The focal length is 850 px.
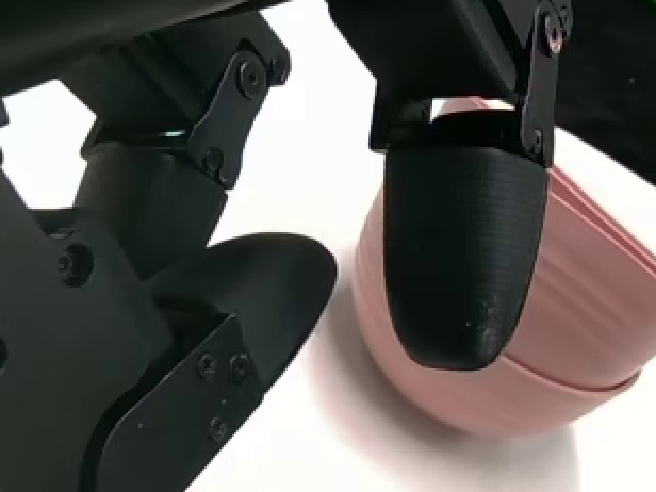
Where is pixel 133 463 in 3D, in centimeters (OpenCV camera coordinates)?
(-2.1, 2.3, 9.9)

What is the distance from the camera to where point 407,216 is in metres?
0.13

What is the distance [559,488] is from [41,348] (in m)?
0.28

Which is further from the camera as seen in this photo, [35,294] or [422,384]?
[422,384]

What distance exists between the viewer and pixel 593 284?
0.25m

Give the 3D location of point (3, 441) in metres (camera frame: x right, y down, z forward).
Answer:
(-0.030, 0.018, 0.088)

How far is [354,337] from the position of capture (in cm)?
32.6

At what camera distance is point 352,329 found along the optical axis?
1.080 feet

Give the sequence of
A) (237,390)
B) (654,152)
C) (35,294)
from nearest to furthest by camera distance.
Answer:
1. (35,294)
2. (237,390)
3. (654,152)

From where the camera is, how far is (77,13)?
0.07m

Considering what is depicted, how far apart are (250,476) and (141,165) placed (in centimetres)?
14.6

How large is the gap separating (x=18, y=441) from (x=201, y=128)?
0.06 meters

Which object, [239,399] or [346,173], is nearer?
[239,399]

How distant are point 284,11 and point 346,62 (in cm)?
5.0

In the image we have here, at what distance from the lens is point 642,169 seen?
3.326 ft

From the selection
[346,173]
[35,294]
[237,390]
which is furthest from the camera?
[346,173]

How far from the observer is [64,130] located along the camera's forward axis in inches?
12.74

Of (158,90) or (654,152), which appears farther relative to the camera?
(654,152)

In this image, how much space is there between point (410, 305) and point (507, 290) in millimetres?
15

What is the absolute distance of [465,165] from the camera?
12.7cm

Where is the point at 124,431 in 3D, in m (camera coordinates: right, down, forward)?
(-0.021, 0.020, 0.098)

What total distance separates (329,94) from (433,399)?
8.75 inches

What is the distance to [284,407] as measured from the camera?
0.28 meters
